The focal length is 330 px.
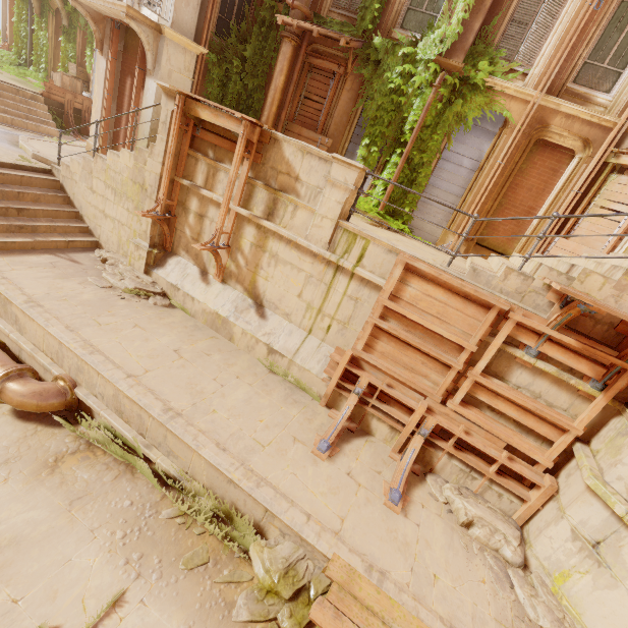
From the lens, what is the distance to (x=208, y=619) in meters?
3.85

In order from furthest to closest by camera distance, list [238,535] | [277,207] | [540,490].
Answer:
1. [277,207]
2. [540,490]
3. [238,535]

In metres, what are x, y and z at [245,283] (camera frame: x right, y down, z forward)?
(-1.61, -0.72, 7.71)

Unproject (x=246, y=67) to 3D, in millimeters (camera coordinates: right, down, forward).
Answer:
(-2230, -8187, 10894)

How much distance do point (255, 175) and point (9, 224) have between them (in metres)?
6.13

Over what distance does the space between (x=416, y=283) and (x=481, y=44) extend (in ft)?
26.8

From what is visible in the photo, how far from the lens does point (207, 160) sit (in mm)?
7400

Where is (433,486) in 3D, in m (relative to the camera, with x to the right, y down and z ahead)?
(2.20, 3.18, 5.98)

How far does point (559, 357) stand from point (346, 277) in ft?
12.7

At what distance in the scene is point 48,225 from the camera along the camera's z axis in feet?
28.1

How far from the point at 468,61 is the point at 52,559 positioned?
13.6 m

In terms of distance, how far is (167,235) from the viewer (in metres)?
8.26

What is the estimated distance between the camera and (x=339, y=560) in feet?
13.8

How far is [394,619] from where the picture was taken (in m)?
3.87

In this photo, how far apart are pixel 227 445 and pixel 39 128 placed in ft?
51.2

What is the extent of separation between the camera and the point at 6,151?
31.3ft

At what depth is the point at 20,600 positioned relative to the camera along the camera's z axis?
3.65m

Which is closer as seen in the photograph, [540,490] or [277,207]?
[540,490]

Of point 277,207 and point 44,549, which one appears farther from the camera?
point 277,207

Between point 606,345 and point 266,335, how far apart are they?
6.11 meters

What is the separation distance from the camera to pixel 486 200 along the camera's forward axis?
32.7 ft

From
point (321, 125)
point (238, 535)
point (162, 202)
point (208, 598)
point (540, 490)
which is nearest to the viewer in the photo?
point (208, 598)

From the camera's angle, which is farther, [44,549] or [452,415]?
[452,415]
